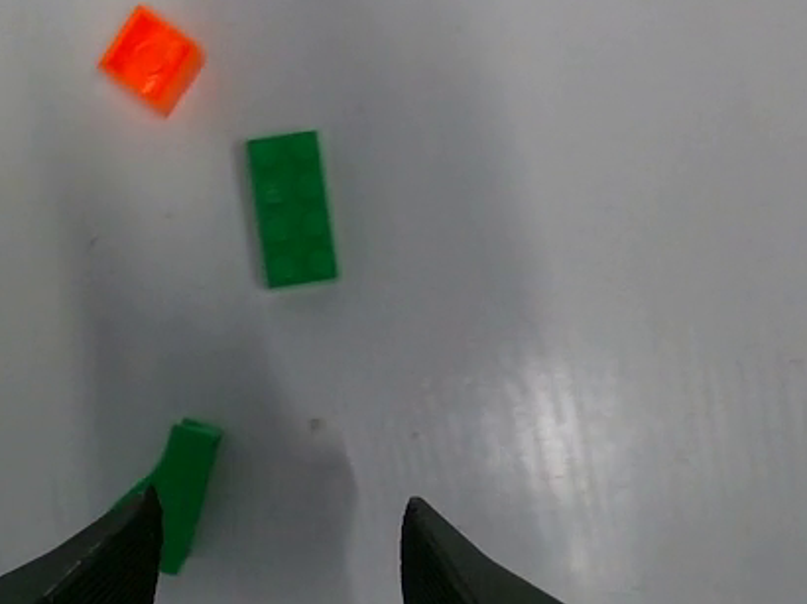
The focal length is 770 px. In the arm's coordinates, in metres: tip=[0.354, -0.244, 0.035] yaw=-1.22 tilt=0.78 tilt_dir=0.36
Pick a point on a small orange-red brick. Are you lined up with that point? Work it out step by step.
Small orange-red brick: at (150, 60)
Going straight down, the gripper lands at: (284, 486)
Gap right in the picture ≈ -0.027 m
Gap up in the picture ≈ 0.091 m
Picture right, in the arm's axes = (cos(yaw), sin(yaw)) = (cos(-1.22), sin(-1.22)) = (0.344, -0.939)
Picture up, in the arm's axes = (-sin(yaw), cos(yaw)) = (0.939, 0.344)
Move = gap right · picture right + gap up · picture up = -0.027 · (0.344, -0.939) + 0.091 · (0.939, 0.344) = (0.076, 0.057) m
Target = tip + move = (0.354, -0.244) + (0.076, 0.057) = (0.430, -0.187) m
Distance to move = √(0.076² + 0.057²) = 0.095 m
Lined up (within 0.02 m)? 0.095 ≥ 0.02, so no
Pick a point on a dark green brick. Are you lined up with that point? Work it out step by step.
Dark green brick: at (184, 496)
Going straight down, the gripper lands at: (284, 486)
Gap right in the picture ≈ -0.020 m
Gap up in the picture ≈ 0.000 m
Picture right, in the arm's axes = (cos(yaw), sin(yaw)) = (cos(-1.22), sin(-1.22)) = (0.344, -0.939)
Picture up, in the arm's axes = (-sin(yaw), cos(yaw)) = (0.939, 0.344)
Move = gap right · picture right + gap up · picture up = -0.020 · (0.344, -0.939) + 0.000 · (0.939, 0.344) = (-0.007, 0.019) m
Target = tip + move = (0.354, -0.244) + (-0.007, 0.019) = (0.347, -0.225) m
Distance to move = √((-0.007)² + 0.019²) = 0.02025 m
Lined up (within 0.02 m)? 0.02025 ≥ 0.02, so no
